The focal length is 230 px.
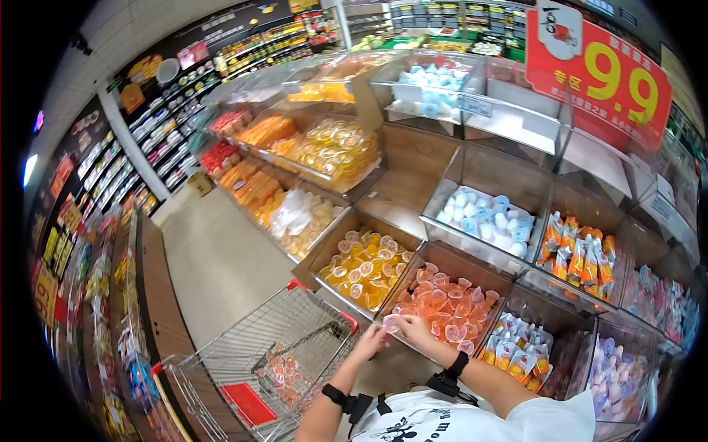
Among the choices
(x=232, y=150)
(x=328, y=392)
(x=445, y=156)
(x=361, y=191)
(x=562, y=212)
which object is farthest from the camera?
(x=232, y=150)

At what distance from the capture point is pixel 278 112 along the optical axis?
1.159 metres

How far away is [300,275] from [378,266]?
0.280m

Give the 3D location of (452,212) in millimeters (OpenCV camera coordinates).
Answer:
(244, -7, 642)

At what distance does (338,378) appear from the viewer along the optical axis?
1.134 ft

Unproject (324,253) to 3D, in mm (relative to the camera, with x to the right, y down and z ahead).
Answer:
(-162, 139, 805)

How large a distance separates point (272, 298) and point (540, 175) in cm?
108.9

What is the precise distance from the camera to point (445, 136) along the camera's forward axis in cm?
65.5

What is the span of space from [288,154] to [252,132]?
1.520 ft

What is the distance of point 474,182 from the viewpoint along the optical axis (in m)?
0.771

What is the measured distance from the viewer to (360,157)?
0.819 meters

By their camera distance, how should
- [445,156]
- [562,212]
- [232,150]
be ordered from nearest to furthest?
[562,212] < [445,156] < [232,150]

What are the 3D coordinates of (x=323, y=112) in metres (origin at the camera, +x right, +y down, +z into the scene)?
(-0.219, -0.485, 0.983)

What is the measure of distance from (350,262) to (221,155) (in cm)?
148.9

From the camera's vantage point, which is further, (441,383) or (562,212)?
(562,212)

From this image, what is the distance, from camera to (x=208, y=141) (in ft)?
6.907

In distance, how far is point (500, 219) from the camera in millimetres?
595

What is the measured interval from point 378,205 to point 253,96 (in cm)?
135.0

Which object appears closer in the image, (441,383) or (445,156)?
(441,383)

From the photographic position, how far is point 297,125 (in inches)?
45.73

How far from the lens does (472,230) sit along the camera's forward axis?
1.994ft

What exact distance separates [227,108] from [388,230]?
2022 mm
